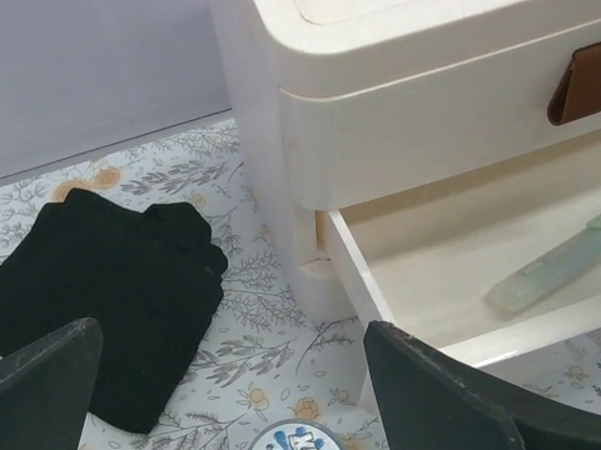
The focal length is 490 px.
For the brown drawer handle at 581,93 to get to the black cloth at 142,273, it must be dragged across the image to the left.
the on-screen vertical direction for getting the black cloth at 142,273 to the brown drawer handle at 581,93 is up
toward the black cloth at 142,273, the camera-relative depth direction for the brown drawer handle at 581,93: farther
